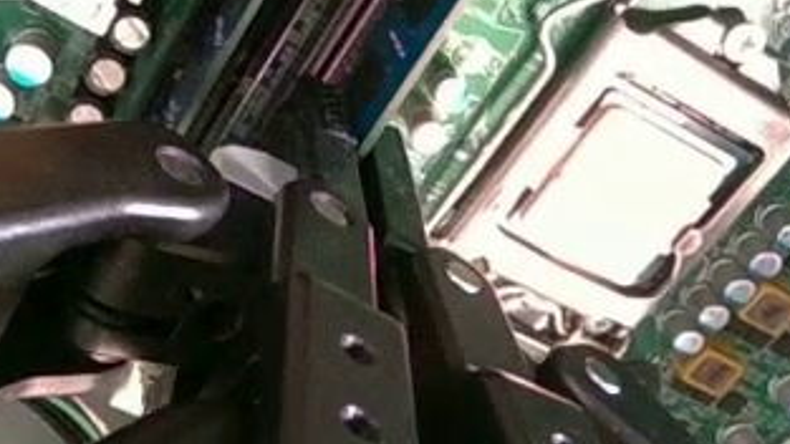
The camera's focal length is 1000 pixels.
- the processor socket located at (652,145), width
Tell me briefly.
- Around 0.055 m across.
- Report the depth value at the processor socket located at (652,145). Tell me briefly.
- I'd estimate 0.182 m.
